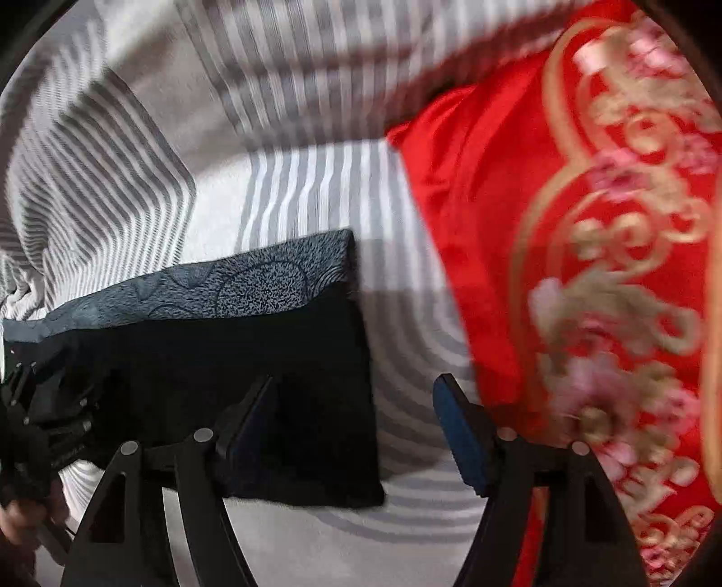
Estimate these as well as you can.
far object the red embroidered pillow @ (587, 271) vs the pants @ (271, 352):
The pants.
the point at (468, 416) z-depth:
8.2 cm.
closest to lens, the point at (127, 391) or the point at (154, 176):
The point at (127, 391).
